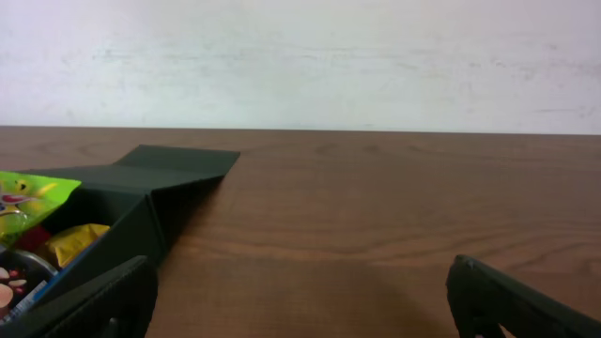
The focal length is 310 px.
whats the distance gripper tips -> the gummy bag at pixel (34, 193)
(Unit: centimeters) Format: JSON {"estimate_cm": 27.7}
